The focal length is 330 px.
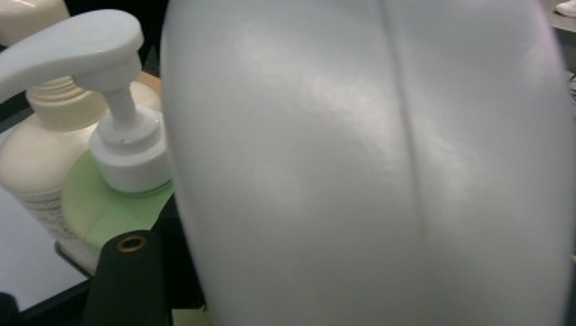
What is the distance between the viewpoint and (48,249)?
1.051 feet

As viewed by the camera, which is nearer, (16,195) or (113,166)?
(113,166)

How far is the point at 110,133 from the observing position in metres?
0.134

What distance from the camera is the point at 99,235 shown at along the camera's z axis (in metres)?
0.134

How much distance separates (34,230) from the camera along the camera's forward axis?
0.332 m

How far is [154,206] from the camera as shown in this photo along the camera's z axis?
140 millimetres

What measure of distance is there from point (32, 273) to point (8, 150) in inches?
7.68

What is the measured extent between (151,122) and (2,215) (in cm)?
33.0

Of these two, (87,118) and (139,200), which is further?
(87,118)

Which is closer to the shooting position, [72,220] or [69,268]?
[72,220]

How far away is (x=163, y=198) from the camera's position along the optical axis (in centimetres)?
14.1

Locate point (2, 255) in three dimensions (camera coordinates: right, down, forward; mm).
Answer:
(-279, 90, 314)

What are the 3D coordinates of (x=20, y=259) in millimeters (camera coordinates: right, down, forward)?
(-259, 94, 312)

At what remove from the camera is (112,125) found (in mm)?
135

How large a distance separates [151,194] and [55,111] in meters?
0.078

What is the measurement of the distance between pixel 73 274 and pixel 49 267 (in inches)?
1.05

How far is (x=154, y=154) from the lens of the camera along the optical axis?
133mm
